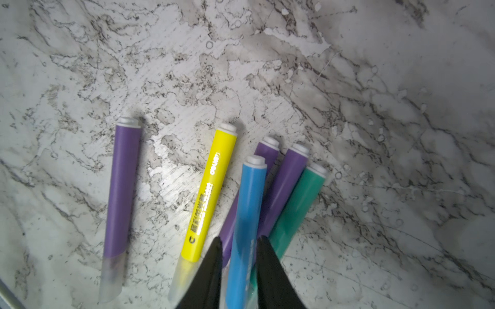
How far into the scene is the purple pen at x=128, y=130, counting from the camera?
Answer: 12.2 cm
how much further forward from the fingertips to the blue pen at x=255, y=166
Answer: 2.7 cm
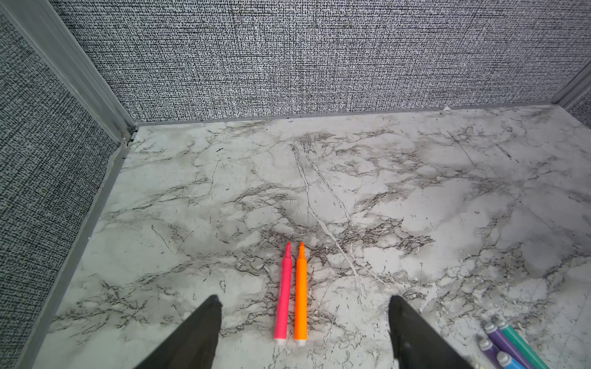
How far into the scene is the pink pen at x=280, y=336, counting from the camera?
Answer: 25.5 cm
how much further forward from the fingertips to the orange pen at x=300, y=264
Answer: 15.9 cm
